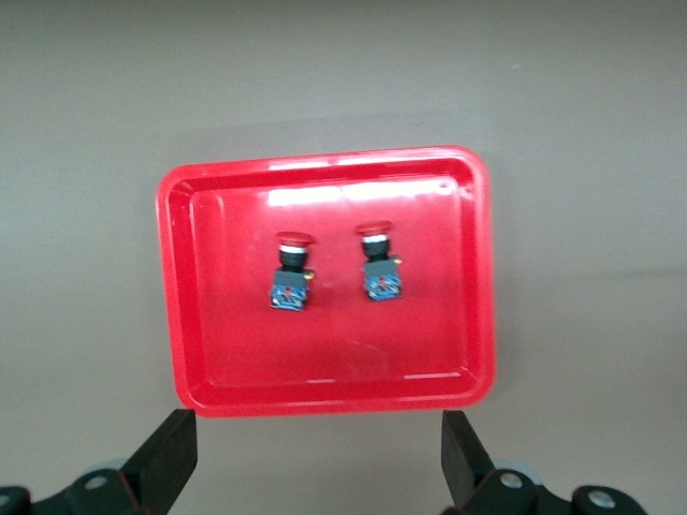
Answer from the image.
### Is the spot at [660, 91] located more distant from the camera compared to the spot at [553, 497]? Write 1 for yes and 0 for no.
1

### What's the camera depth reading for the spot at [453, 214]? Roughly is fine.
Approximately 434 millimetres

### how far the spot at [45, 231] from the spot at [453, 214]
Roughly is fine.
Approximately 445 millimetres

